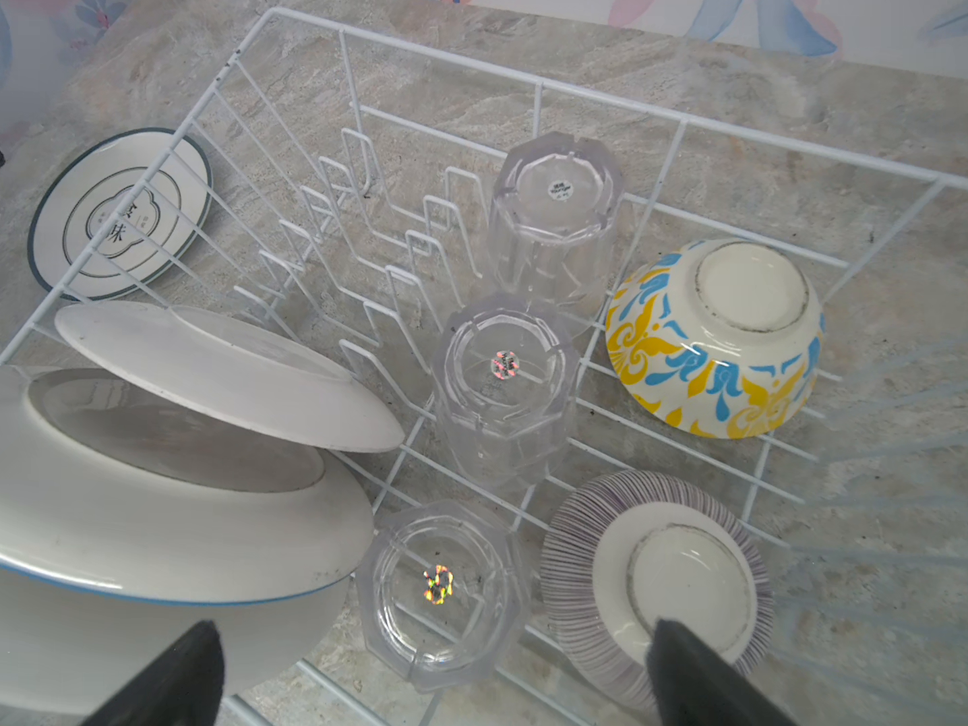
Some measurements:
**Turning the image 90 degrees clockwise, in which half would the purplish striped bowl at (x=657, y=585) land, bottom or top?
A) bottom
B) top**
A) bottom

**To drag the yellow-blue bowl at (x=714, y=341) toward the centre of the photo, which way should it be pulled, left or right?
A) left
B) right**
A) left

